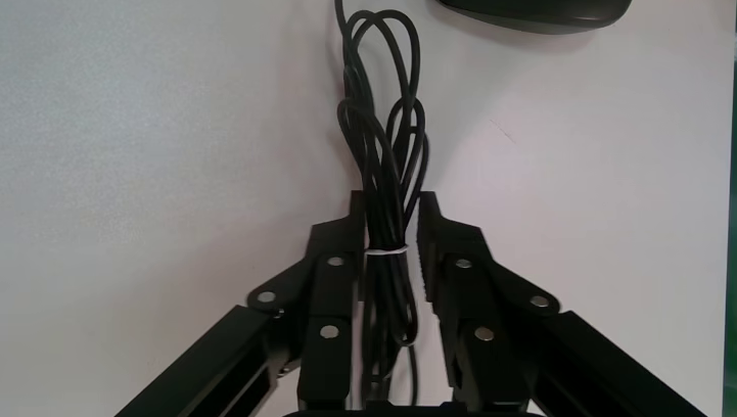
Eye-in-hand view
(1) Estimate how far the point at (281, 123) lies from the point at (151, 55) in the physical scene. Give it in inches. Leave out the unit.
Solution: 2.3
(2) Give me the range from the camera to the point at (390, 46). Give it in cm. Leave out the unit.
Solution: 21.1
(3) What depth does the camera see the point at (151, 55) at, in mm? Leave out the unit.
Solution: 183
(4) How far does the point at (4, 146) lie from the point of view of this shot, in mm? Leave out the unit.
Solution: 168
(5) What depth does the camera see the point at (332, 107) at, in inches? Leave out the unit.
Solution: 8.2
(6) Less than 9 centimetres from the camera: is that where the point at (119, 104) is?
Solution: no
